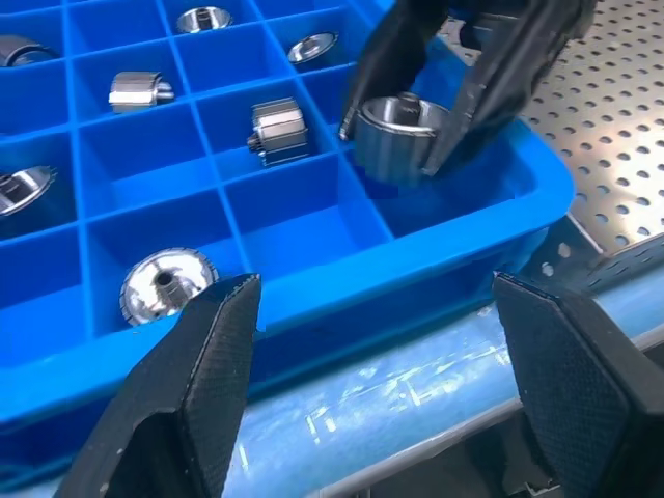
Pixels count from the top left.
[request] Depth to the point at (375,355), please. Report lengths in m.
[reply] 0.165 metres.
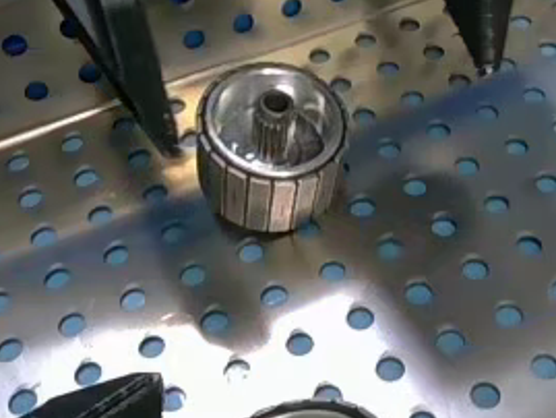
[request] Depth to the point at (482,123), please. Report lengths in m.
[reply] 0.220 metres.
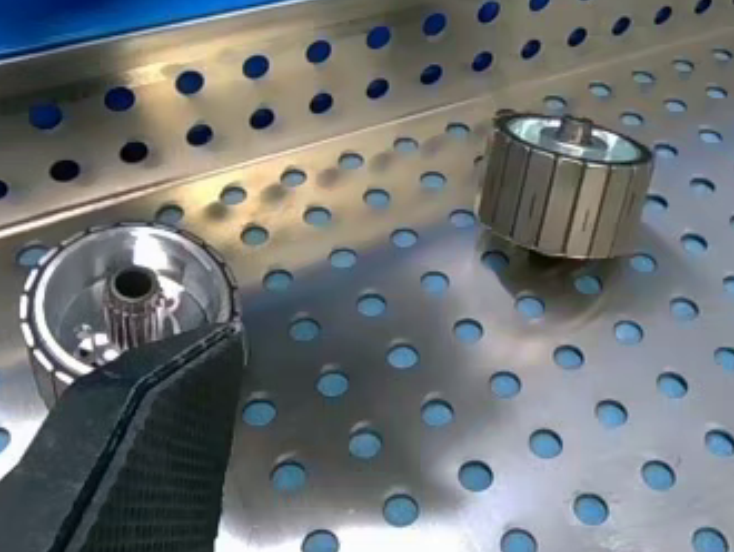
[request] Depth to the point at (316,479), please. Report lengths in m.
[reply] 0.159 metres.
